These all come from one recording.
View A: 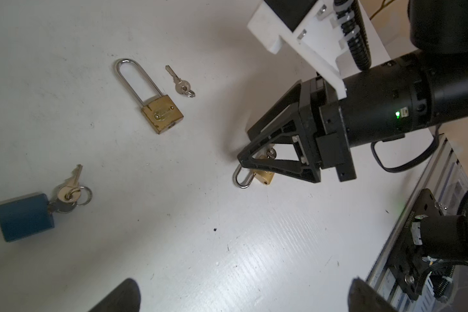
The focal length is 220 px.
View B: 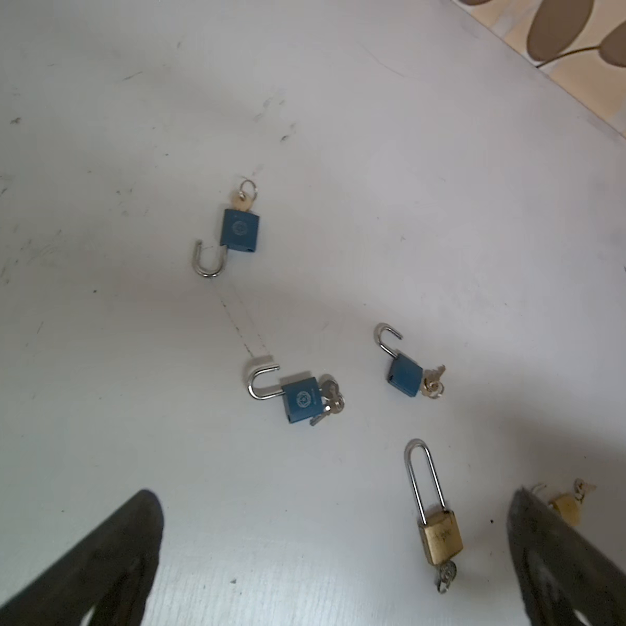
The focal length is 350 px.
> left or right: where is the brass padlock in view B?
Right.
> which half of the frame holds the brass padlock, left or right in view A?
Left.
